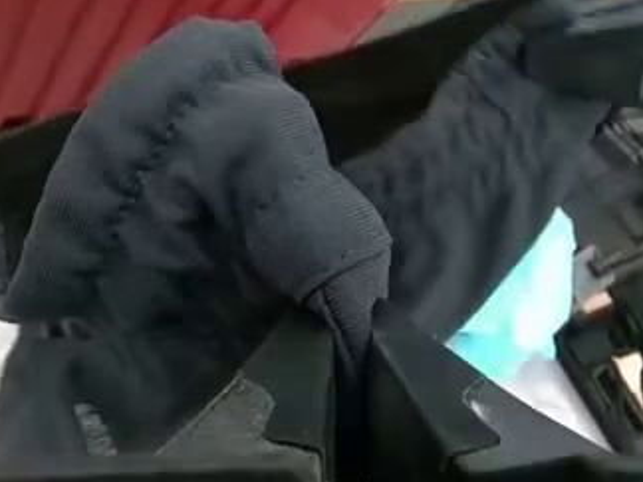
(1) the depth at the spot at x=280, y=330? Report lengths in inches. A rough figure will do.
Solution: 4 inches
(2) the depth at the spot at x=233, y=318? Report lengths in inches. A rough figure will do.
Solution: 5 inches
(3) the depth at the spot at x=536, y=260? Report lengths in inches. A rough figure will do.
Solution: 23 inches
